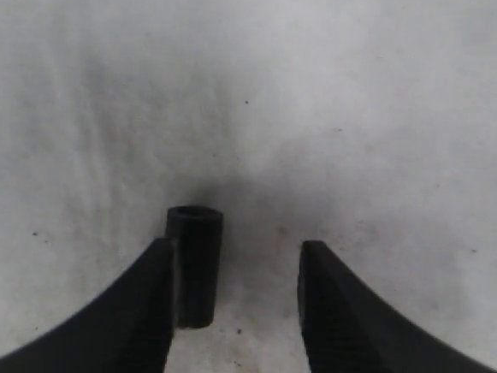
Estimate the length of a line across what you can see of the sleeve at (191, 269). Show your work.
True size ≈ 3.6 cm
Edge pixels: (188, 327), (195, 205)
Size in the image = √((195 - 188)² + (327 - 205)²) = 122 px
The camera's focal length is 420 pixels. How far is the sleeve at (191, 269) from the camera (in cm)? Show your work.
Depth = focal length × true size / size in the image = 420 × 3.6 / 122 = 12.4 cm
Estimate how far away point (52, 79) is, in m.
0.14
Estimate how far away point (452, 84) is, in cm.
13.7
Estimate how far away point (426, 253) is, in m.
0.14
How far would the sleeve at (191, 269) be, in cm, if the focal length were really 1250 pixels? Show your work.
Depth = focal length × true size / size in the image = 1250 × 3.6 / 122 = 36.9 cm
